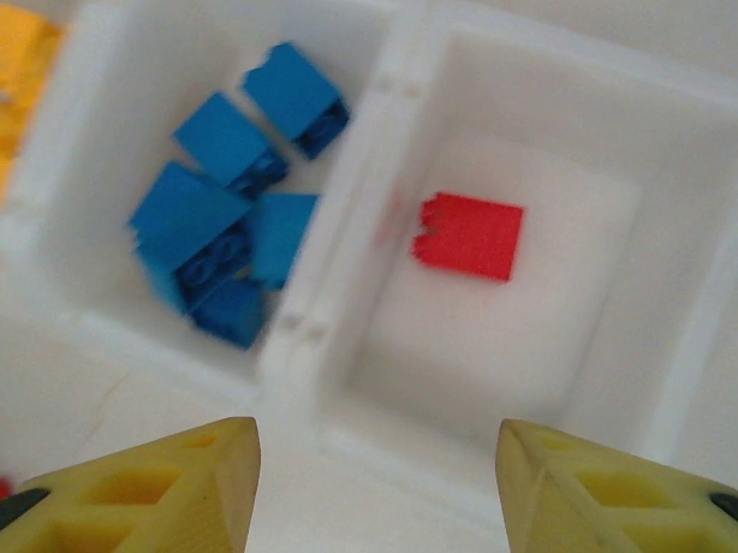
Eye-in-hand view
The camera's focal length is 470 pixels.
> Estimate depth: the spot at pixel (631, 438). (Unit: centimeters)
14.4 cm
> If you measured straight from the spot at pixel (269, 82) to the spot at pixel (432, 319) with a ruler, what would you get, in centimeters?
13.4 cm
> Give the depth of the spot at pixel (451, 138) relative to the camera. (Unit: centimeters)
23.1 cm
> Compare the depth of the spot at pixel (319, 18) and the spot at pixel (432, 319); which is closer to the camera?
the spot at pixel (319, 18)
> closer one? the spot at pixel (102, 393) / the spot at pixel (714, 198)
the spot at pixel (714, 198)
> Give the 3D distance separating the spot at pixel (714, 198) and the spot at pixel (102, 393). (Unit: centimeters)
29.0 cm
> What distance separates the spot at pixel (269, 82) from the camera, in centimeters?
21.6 cm
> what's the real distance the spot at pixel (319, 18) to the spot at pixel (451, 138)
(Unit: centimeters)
8.3 cm
